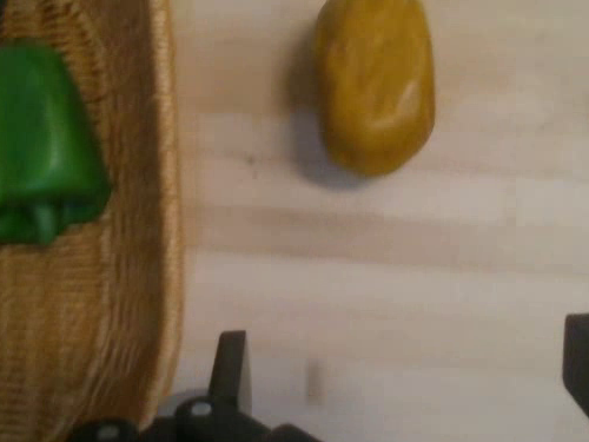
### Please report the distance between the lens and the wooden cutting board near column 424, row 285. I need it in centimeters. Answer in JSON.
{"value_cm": 36.1}

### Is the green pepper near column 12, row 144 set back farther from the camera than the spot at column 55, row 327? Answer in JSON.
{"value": false}

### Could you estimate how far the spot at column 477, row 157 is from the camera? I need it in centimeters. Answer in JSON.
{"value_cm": 37.2}

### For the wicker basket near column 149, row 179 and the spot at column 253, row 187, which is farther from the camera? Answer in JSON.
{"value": "spot at column 253, row 187"}

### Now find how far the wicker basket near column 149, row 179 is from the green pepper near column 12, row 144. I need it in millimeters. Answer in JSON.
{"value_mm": 58}

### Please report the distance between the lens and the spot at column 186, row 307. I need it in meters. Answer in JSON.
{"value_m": 0.358}

